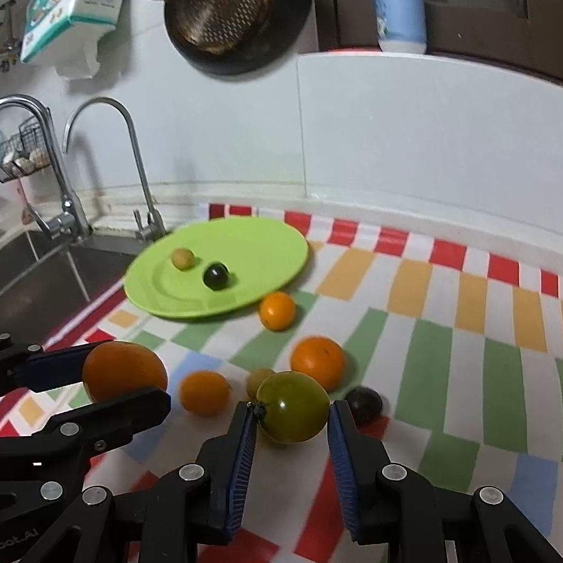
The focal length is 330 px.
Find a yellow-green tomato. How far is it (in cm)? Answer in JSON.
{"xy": [294, 399], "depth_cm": 11.4}
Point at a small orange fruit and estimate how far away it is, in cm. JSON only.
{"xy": [318, 356], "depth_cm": 22.5}
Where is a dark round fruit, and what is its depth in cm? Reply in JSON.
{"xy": [365, 402], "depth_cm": 20.4}
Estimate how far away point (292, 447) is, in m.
0.20
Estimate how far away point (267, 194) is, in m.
0.46
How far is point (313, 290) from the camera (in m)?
0.34
